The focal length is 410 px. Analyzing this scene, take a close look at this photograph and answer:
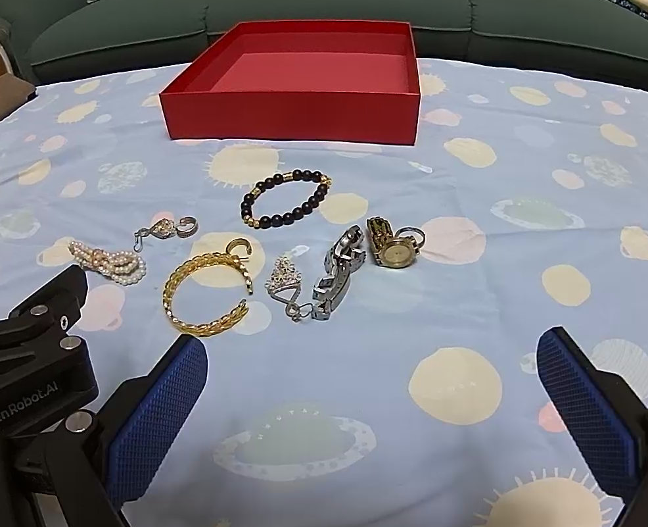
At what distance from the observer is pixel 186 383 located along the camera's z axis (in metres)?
0.102

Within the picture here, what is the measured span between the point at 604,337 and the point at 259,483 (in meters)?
0.205

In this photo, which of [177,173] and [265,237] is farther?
[177,173]

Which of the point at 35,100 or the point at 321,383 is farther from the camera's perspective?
the point at 35,100

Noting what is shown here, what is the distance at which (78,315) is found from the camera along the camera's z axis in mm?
137

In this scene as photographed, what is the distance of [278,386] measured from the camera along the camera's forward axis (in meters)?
0.201

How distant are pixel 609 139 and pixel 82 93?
2.304 feet

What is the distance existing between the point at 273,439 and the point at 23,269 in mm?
243

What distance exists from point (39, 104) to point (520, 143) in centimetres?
67.4

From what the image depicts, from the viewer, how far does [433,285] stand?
0.238m

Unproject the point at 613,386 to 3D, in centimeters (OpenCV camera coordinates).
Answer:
(6.4, 3.0, 7.2)

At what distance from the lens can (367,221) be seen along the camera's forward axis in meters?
0.265

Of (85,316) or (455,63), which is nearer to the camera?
(85,316)

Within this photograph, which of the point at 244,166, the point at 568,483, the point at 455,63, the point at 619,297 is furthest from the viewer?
the point at 455,63

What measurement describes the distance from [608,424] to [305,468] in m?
0.139

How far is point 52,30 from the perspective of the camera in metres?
0.967

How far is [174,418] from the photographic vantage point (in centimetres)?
9.4

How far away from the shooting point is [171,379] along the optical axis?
9.4 centimetres

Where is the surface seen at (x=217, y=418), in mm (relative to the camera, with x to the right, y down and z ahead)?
(-55, 78, 190)

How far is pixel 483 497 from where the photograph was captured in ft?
0.498

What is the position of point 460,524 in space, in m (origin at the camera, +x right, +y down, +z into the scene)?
(0.055, 0.118, 0.145)

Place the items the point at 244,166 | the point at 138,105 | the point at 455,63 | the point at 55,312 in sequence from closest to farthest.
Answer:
the point at 55,312, the point at 244,166, the point at 138,105, the point at 455,63

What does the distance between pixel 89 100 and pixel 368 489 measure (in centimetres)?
56.6
